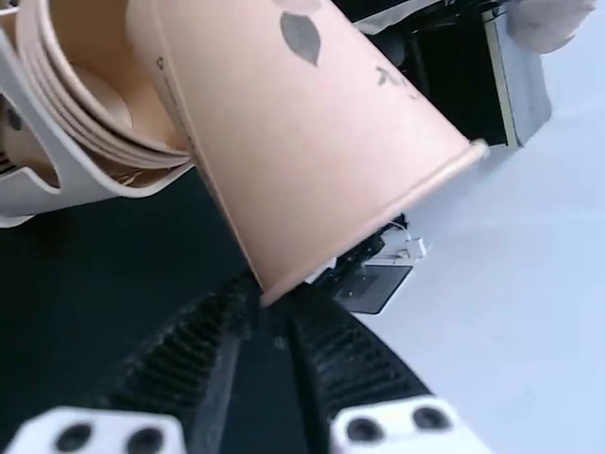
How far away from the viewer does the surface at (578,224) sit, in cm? 110.2
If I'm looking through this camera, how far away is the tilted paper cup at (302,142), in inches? 4.2
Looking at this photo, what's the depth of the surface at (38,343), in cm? 26.1
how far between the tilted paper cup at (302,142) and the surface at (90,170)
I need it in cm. 10.6
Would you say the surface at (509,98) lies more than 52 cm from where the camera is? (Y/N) Y
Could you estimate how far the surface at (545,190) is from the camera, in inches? 48.3
